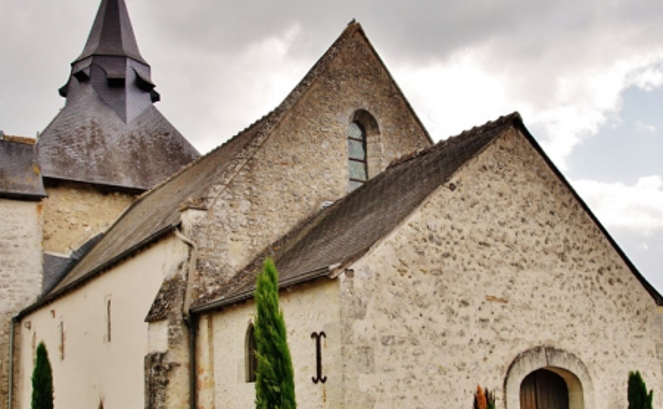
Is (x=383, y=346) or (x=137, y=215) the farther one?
(x=137, y=215)

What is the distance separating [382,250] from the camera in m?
10.6

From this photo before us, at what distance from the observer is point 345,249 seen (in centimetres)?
1137

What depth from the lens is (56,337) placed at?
1959 centimetres

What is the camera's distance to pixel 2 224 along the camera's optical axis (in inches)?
890

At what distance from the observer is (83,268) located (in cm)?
2006

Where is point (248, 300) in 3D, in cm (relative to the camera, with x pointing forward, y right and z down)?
(1204, -127, 147)

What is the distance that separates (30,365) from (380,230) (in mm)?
13984

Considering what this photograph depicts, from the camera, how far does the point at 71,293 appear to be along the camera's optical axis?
1883 cm

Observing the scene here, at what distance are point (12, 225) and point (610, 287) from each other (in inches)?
660

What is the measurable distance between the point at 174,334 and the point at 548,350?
6.11 m

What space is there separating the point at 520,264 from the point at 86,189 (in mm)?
16023

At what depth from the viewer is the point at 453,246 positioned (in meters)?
11.4

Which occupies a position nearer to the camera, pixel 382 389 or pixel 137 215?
pixel 382 389

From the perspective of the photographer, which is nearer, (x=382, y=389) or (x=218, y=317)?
(x=382, y=389)

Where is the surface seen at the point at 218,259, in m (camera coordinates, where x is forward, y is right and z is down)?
(14.04, -2.00, 0.98)

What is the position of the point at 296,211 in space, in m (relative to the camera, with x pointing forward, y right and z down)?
(15.33, -0.67, 0.13)

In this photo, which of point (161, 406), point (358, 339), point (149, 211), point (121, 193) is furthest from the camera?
point (121, 193)

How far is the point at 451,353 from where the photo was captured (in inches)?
430

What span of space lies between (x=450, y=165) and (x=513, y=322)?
2604 millimetres

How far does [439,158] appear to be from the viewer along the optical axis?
1345 centimetres

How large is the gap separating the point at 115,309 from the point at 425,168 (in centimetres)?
721

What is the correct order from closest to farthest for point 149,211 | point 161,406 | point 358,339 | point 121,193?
point 358,339 < point 161,406 < point 149,211 < point 121,193
